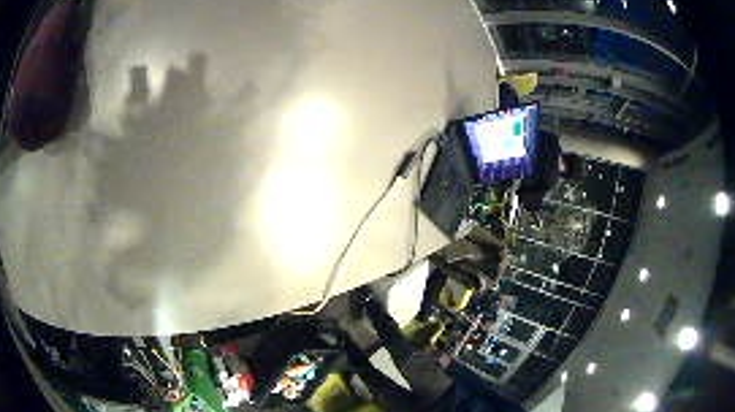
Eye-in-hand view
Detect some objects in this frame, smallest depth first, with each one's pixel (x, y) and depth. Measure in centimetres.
- yellow chair: [522, 85], 154.3 cm
- yellow chair: [424, 334], 221.7 cm
- yellow chair: [454, 294], 277.0 cm

